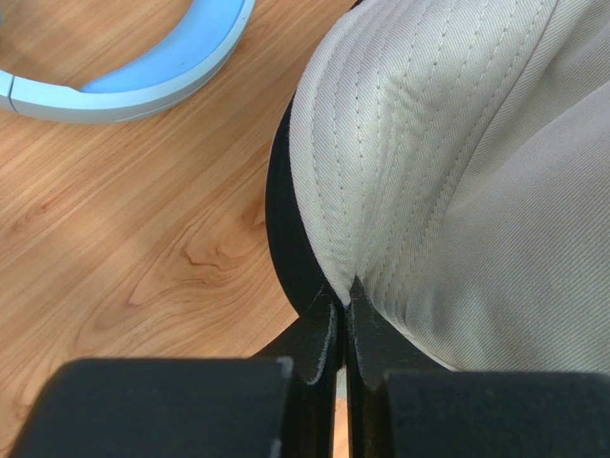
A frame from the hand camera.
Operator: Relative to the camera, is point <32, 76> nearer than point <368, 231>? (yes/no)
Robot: No
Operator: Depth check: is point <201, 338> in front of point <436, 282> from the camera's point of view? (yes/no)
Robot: No
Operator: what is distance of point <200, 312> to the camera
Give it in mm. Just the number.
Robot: 255
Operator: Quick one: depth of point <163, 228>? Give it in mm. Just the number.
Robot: 250
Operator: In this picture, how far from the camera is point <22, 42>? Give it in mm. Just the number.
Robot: 234
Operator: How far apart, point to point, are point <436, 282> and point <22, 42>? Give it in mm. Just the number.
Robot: 245
